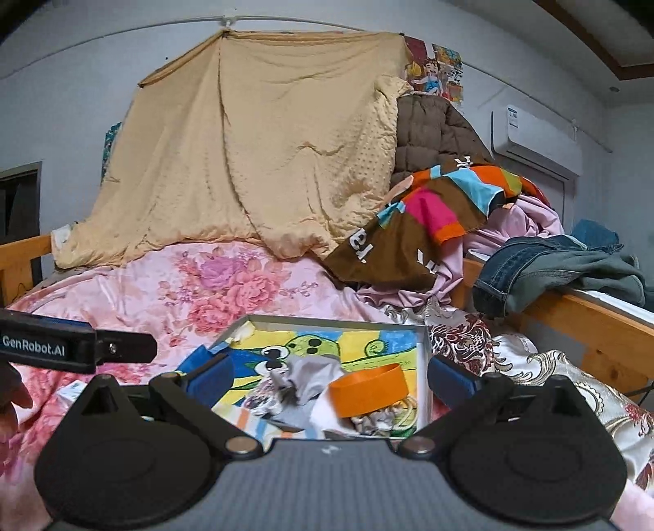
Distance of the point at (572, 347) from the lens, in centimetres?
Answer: 33.7
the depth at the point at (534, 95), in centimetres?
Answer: 141.7
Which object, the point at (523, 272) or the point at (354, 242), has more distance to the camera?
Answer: point at (354, 242)
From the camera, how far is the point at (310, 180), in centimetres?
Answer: 107.7
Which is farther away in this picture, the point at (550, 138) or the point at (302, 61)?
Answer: point at (550, 138)
